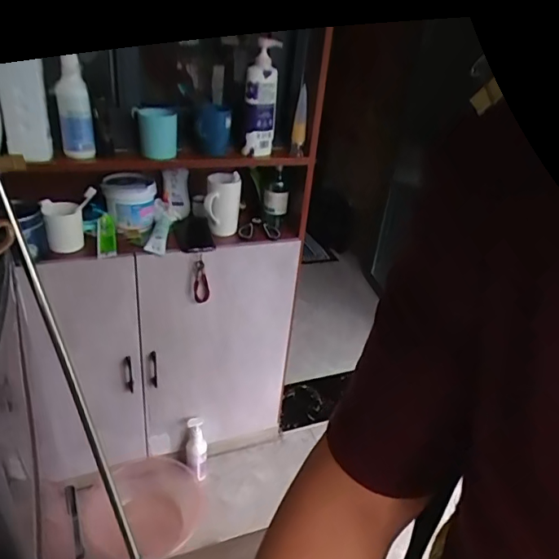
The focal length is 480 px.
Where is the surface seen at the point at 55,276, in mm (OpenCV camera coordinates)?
(-490, -6, 1042)

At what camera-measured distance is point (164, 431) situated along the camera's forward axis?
1.396 metres

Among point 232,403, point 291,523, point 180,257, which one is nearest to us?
point 291,523

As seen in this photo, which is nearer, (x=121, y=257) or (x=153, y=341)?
(x=121, y=257)

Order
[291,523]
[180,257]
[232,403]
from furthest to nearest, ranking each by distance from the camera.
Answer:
[232,403] → [180,257] → [291,523]

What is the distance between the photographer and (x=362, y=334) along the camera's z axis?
2.275m

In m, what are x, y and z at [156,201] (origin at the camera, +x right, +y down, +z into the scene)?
(-0.320, -0.203, 1.244)

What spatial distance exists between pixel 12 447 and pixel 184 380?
43.9cm

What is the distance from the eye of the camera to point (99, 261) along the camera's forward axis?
3.498 feet

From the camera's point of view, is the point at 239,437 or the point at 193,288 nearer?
the point at 193,288

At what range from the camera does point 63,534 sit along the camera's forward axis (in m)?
1.212

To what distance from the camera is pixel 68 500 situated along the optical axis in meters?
1.259

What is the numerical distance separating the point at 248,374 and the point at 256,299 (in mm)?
271

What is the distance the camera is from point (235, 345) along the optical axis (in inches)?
53.91

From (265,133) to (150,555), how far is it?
3.711ft

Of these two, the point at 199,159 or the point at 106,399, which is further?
the point at 106,399

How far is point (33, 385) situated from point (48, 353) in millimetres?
90

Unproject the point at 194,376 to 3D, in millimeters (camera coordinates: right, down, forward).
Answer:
(-240, 273, 1347)

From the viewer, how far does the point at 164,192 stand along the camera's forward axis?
4.173ft

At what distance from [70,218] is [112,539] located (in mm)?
856

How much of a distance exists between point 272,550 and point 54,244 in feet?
2.938

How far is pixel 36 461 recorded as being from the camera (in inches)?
48.06

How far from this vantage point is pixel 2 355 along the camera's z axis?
103.0 cm
